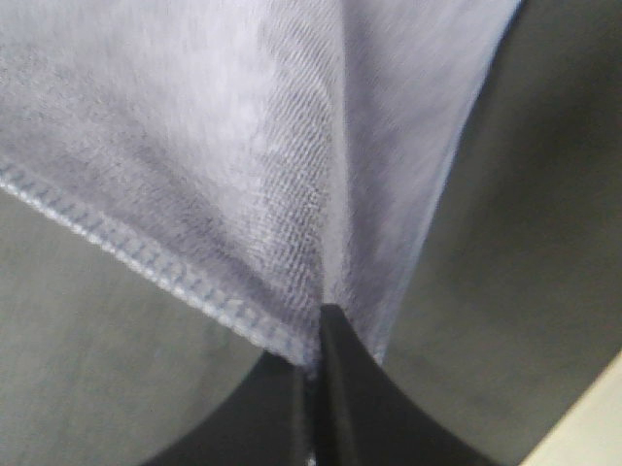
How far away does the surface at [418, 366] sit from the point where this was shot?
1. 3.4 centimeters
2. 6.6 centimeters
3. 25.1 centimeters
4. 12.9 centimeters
3. 25.1 centimeters
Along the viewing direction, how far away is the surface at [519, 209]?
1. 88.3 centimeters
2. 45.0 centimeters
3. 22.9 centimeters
3. 22.9 centimeters
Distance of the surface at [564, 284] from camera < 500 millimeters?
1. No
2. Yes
2. Yes
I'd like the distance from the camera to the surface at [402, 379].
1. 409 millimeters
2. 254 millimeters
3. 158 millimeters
2. 254 millimeters
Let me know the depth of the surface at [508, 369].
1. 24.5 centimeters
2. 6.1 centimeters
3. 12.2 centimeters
1. 24.5 centimeters
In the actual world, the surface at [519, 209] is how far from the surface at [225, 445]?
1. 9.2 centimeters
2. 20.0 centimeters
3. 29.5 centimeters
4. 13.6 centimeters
2. 20.0 centimeters
